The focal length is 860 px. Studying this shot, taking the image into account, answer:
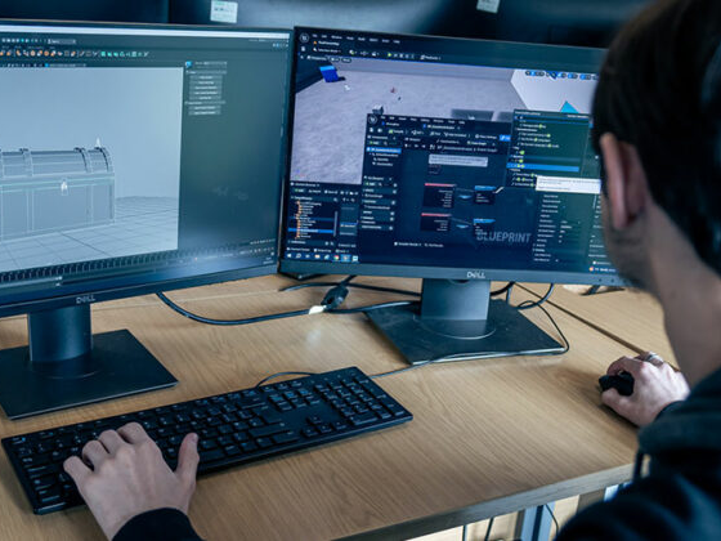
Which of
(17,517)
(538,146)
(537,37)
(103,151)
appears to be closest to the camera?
(17,517)

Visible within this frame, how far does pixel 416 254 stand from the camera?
1403 mm

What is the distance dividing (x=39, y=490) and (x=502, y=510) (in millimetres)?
541

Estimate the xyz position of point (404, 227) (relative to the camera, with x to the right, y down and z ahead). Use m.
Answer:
(0.07, -0.07, 1.38)

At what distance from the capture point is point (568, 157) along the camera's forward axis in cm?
138

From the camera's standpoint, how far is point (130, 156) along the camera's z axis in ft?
3.81

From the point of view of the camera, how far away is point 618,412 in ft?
4.10

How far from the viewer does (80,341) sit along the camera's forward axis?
1.27 metres

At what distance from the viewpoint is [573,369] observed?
1.40 metres

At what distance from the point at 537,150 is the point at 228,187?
49cm

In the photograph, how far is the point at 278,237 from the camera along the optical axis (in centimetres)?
137

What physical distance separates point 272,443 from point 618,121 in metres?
0.58

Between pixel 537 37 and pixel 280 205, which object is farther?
pixel 537 37

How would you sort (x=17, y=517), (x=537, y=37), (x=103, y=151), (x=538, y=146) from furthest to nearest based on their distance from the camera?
(x=537, y=37), (x=538, y=146), (x=103, y=151), (x=17, y=517)

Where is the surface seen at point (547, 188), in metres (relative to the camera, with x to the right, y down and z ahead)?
(0.31, -0.13, 1.40)

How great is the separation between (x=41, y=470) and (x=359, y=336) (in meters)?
0.60

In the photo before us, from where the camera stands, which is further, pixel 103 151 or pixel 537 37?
pixel 537 37

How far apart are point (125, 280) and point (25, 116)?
27 centimetres

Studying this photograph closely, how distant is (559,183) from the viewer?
1397mm

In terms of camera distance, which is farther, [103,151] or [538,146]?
[538,146]

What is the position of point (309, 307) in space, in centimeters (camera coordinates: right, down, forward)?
(-9, 7, 154)

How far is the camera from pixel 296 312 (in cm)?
150

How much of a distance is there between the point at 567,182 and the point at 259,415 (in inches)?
25.0
